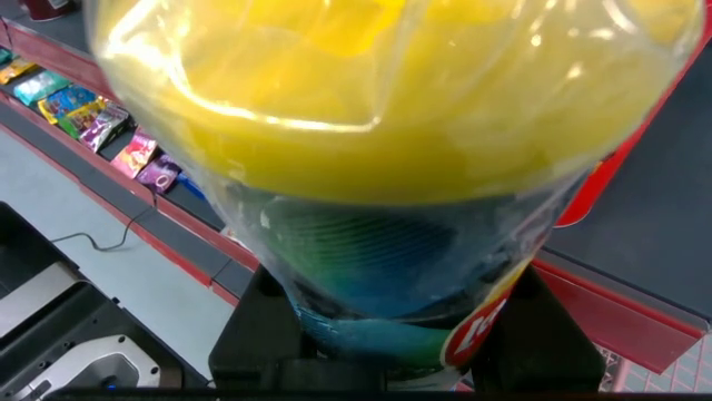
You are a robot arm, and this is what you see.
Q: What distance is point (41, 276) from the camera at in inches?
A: About 19 inches
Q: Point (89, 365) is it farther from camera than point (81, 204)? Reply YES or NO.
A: NO
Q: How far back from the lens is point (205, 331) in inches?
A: About 46 inches
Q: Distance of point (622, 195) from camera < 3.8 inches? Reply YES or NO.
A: NO
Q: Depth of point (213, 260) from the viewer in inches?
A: About 47 inches
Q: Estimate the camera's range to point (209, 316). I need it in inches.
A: About 47 inches
